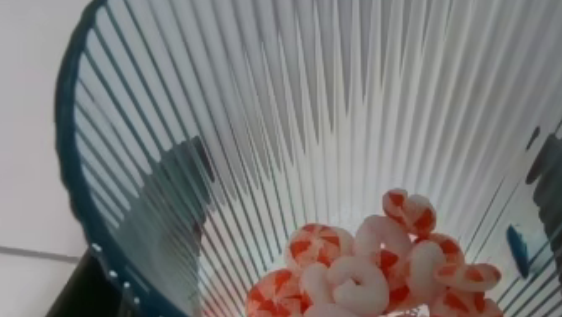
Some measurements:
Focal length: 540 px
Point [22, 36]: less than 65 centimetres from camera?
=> yep
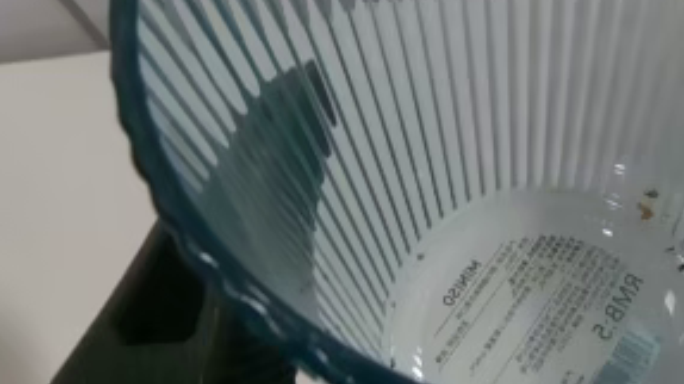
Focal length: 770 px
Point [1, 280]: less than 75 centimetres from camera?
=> yep
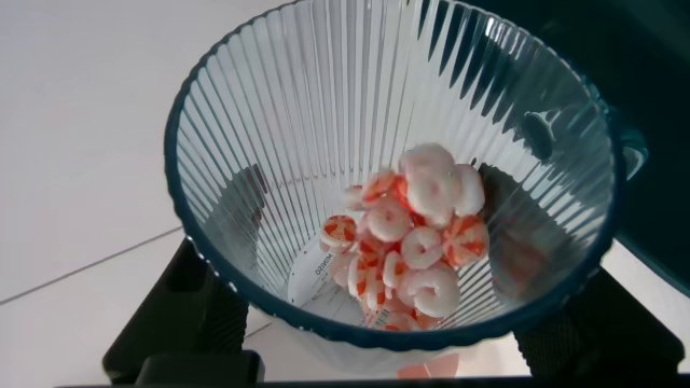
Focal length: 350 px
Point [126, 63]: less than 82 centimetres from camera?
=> yep
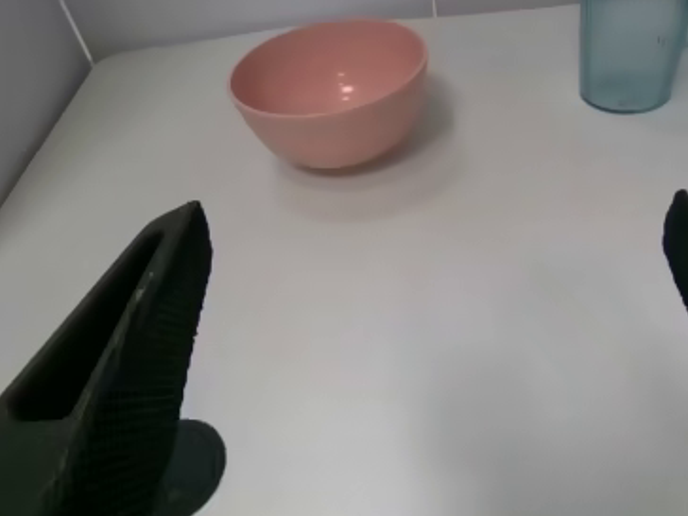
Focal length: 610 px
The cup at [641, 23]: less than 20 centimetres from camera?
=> nope
